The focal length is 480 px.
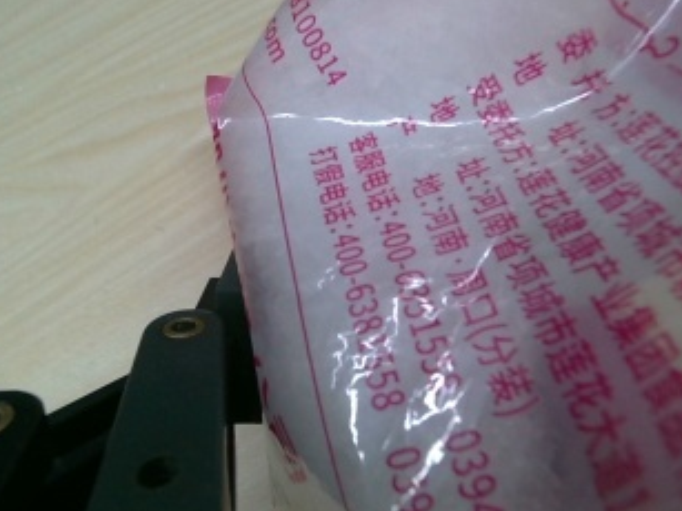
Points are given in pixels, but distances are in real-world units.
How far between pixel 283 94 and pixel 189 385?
0.295ft

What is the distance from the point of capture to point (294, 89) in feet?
0.413

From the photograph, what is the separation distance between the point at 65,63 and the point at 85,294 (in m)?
0.119

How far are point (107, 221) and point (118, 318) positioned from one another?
0.124 ft

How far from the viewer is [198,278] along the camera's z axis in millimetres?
147

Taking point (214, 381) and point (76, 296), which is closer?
point (214, 381)

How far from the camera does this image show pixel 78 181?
6.71 inches

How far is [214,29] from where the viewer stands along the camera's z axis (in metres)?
0.207

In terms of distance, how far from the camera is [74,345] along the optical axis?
0.456 ft

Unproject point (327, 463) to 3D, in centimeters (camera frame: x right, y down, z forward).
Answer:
(-0.2, 2.9, 6.6)

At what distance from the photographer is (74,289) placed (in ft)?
0.487

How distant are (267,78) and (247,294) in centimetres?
7.1

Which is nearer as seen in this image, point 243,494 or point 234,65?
point 243,494

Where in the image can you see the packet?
[532,263]

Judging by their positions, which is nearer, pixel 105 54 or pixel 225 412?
pixel 225 412

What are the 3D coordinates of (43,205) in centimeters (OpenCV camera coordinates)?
(-10.5, -1.8, 16.6)

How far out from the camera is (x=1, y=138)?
185 mm

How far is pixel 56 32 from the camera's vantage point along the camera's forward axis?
0.714 ft
